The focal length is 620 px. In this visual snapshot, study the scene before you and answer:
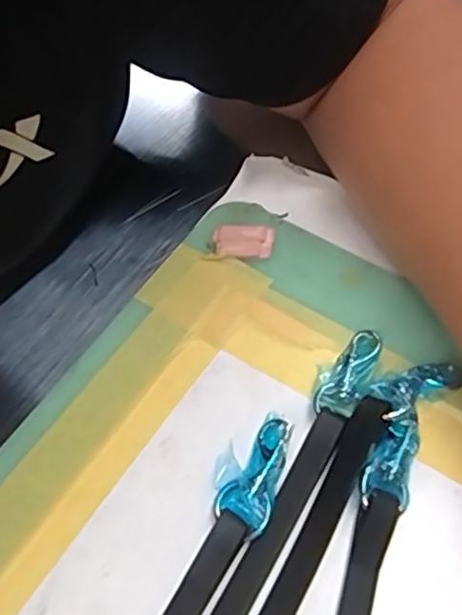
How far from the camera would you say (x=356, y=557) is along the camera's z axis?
0.824ft

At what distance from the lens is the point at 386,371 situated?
0.940 feet

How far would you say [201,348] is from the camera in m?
0.306

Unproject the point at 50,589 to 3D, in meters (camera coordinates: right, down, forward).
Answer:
(-0.070, 0.109, 0.258)

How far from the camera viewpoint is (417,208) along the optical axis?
278 millimetres

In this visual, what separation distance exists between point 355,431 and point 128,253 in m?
0.152

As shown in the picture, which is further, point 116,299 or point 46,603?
point 116,299

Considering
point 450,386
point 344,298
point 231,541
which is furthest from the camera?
point 344,298

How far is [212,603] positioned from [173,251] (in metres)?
0.165

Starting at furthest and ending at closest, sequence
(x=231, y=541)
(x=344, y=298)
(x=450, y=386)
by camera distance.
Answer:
(x=344, y=298)
(x=450, y=386)
(x=231, y=541)

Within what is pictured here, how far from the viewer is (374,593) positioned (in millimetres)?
248

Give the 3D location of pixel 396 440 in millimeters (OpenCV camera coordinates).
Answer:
(70, 55, 269)

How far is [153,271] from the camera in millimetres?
332

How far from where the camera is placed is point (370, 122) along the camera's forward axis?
305 mm

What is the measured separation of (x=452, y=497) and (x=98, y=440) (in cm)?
15.2

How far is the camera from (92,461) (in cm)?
28.0

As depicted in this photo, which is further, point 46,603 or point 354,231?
point 354,231

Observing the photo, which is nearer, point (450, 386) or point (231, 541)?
point (231, 541)

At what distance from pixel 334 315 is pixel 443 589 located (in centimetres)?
12.3

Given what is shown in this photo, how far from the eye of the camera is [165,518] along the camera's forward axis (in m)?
0.268

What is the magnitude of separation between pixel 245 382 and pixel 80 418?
7.6cm

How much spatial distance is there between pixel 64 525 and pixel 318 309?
0.149 meters

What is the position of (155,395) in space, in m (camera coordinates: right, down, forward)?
(-0.035, 0.040, 0.293)
